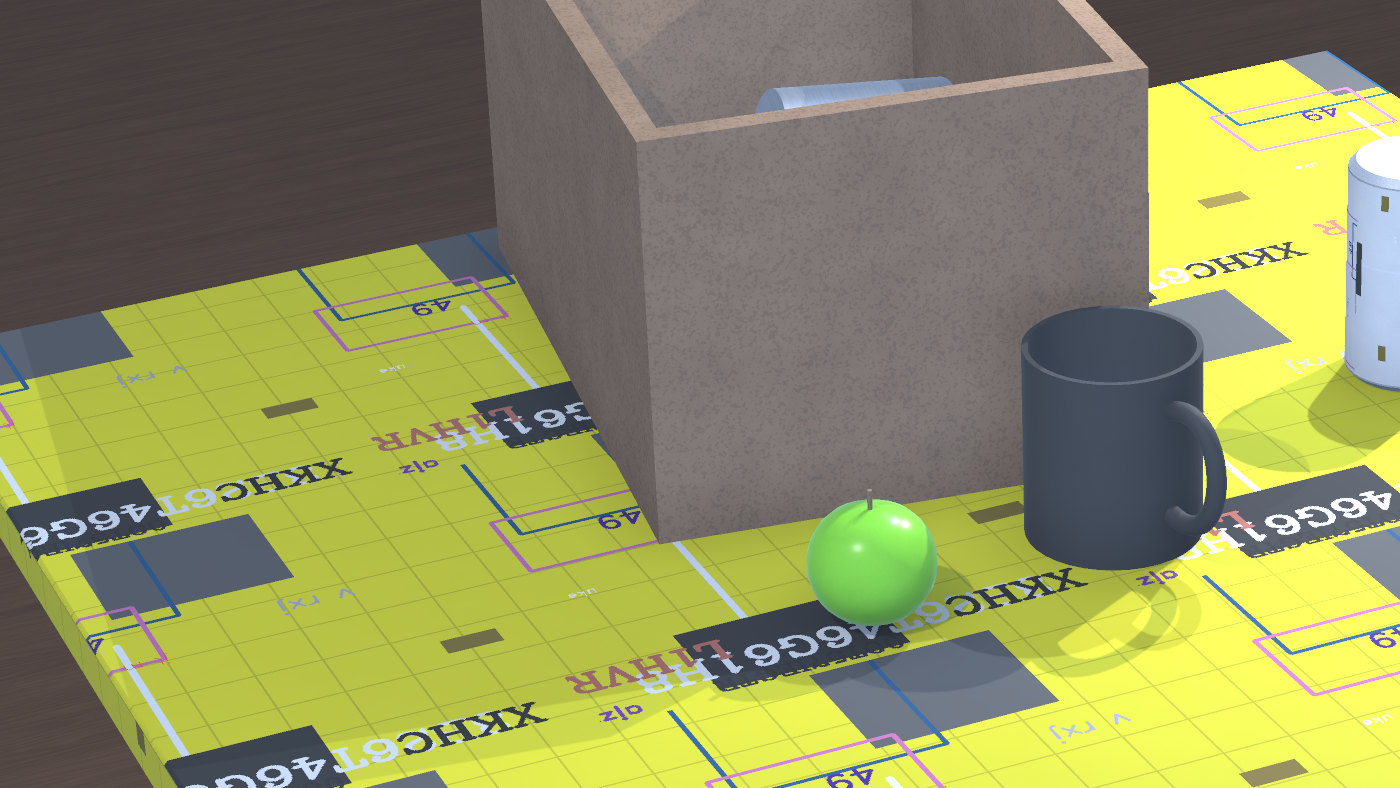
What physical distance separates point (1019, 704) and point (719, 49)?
0.586 meters

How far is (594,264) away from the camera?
2352mm

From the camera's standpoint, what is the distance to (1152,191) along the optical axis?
265.5 centimetres

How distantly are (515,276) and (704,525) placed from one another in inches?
13.24

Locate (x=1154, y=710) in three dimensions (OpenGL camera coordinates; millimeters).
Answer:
(212, -147, -2129)

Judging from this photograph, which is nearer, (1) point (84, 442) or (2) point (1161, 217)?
(1) point (84, 442)

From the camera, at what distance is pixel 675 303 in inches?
88.26

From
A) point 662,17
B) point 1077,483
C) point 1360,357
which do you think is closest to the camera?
point 1077,483

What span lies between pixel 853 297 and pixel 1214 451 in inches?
7.81

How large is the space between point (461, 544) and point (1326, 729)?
18.19 inches

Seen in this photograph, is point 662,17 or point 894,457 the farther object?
point 662,17

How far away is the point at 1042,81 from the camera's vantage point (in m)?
2.243

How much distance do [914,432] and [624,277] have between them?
167 millimetres

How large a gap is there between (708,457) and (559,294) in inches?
8.43

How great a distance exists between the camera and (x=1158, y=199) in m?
2.645

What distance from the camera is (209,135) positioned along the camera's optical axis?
15.278ft

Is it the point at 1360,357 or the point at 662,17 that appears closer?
the point at 1360,357

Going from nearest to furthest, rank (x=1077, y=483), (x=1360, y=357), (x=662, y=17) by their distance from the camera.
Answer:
(x=1077, y=483) → (x=1360, y=357) → (x=662, y=17)

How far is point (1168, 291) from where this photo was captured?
253.4 centimetres

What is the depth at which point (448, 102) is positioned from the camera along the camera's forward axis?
4.705 metres

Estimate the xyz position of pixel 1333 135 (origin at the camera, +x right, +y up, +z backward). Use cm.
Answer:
(37.6, 15.3, -271.5)

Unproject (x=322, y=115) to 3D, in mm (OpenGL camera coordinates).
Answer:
(-387, 286, -4690)

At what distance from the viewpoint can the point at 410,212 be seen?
4.461 meters
